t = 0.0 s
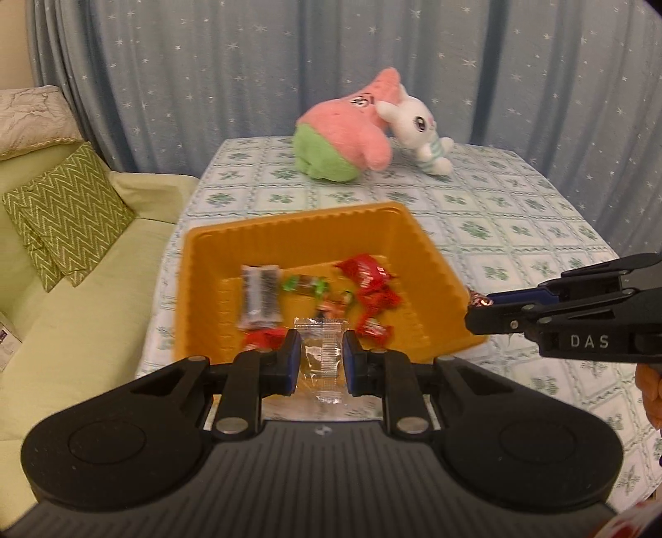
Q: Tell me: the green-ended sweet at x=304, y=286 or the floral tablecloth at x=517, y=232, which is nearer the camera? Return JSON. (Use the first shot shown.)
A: {"result": "green-ended sweet"}
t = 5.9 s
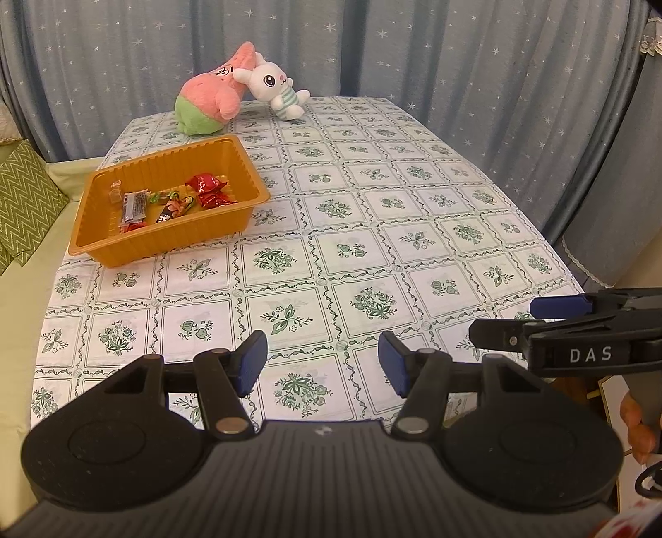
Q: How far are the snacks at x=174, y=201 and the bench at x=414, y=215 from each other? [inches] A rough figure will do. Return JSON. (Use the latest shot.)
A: {"result_in": 15}
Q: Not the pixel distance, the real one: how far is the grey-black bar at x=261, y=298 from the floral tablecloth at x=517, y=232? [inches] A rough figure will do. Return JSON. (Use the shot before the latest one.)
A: {"result_in": 17}
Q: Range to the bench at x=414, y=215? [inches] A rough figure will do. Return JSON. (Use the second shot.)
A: {"result_in": 19}
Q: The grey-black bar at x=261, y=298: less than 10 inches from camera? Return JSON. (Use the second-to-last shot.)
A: {"result": false}
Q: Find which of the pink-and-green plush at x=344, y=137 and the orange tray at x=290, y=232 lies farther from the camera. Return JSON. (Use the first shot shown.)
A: {"result": "pink-and-green plush"}
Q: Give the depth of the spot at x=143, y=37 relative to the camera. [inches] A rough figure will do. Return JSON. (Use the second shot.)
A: {"result_in": 26}
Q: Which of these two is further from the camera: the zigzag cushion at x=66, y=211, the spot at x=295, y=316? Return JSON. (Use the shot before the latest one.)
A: {"result": "zigzag cushion at x=66, y=211"}
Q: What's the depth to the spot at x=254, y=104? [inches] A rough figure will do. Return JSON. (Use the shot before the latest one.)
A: {"result_in": 32}
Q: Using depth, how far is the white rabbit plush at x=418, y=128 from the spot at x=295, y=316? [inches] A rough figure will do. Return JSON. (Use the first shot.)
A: {"result_in": 15}
